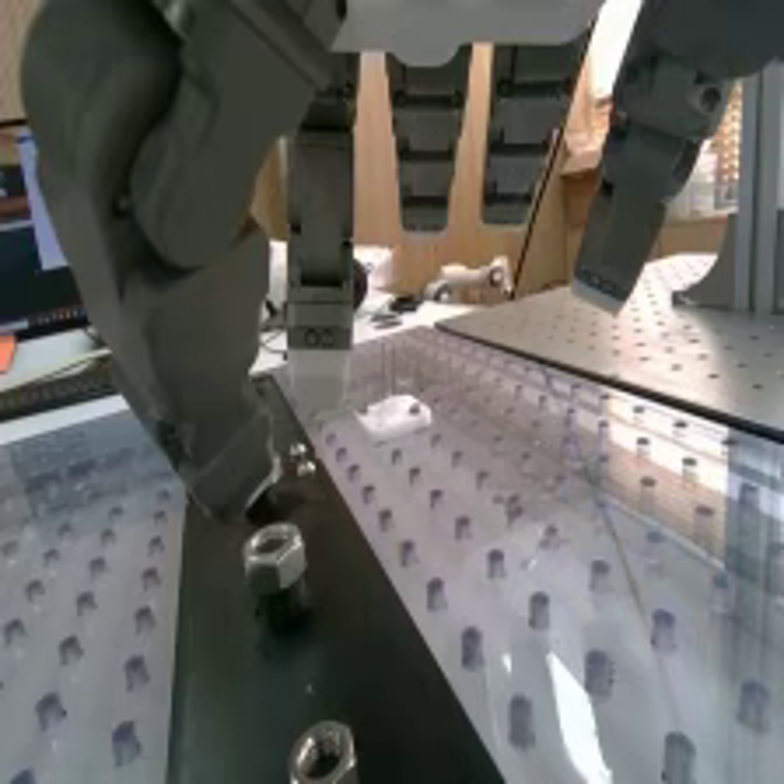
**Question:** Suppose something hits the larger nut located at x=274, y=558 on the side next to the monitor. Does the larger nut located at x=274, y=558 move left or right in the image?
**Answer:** right

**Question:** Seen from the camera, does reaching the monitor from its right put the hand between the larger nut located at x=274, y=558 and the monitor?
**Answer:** yes

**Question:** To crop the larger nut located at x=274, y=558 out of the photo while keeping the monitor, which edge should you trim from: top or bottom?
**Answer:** bottom

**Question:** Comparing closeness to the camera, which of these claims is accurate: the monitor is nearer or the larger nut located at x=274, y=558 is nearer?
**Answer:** the larger nut is nearer

